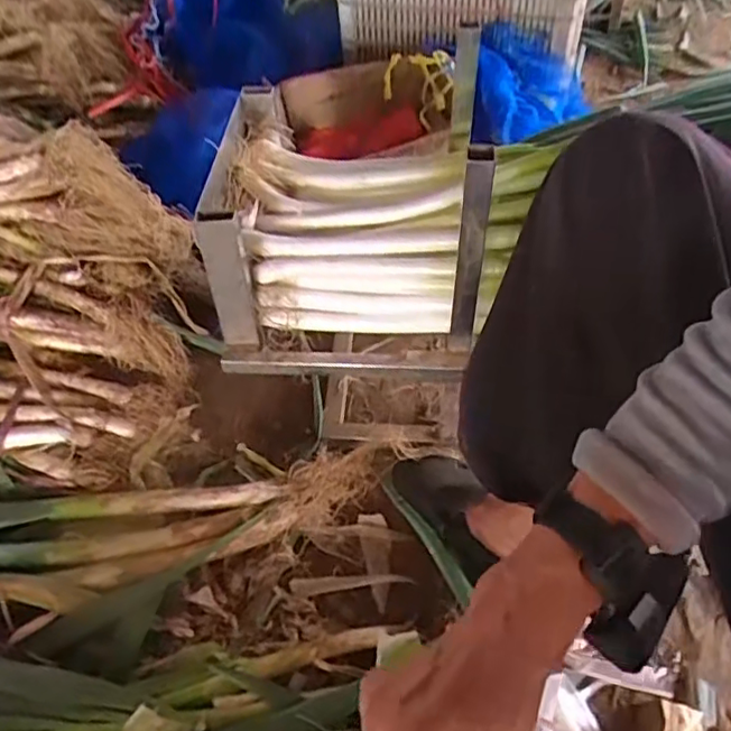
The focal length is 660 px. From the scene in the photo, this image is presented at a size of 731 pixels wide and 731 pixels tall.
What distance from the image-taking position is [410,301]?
74.8 cm

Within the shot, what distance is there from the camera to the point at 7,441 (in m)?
0.862

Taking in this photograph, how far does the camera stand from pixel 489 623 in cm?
34.9

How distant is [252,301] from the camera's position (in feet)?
2.441

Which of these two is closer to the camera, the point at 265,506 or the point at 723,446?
the point at 723,446

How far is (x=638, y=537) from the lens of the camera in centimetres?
35.4

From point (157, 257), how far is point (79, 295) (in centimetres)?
13.2

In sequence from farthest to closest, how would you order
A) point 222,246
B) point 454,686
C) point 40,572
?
point 40,572 > point 222,246 > point 454,686

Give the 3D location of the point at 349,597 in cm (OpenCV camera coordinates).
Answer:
(-2.0, 27.8, 79.0)

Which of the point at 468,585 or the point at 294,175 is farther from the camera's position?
the point at 294,175

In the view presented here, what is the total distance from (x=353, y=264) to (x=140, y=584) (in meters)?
0.460

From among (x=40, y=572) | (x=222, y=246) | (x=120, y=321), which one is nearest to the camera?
(x=222, y=246)

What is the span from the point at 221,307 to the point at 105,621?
387 millimetres

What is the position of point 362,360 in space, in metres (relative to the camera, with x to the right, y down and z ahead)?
(-0.003, -0.006, 0.764)

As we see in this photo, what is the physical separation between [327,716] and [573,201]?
53.9 centimetres

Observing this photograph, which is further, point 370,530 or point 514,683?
point 370,530

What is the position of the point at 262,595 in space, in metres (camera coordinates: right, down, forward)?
(-0.122, 0.273, 0.781)

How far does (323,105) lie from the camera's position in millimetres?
1291

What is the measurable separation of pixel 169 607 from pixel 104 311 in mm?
407

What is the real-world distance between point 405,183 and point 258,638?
556 mm

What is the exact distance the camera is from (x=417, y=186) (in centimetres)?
77.0

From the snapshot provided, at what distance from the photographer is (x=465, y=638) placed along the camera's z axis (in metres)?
0.344

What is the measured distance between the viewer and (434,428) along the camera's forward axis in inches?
36.99
